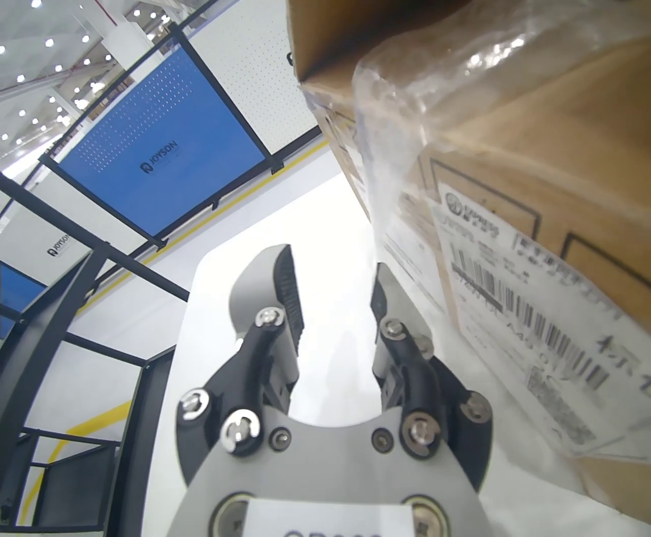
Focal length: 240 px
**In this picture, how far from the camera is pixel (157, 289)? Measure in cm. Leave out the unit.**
195.3

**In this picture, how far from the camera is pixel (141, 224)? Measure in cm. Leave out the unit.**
230.1

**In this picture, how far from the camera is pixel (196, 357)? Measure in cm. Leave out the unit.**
29.9

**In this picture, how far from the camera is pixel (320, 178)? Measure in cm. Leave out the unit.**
181.9

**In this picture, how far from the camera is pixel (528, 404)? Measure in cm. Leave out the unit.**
11.0

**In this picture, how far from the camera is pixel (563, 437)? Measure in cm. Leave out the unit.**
8.7

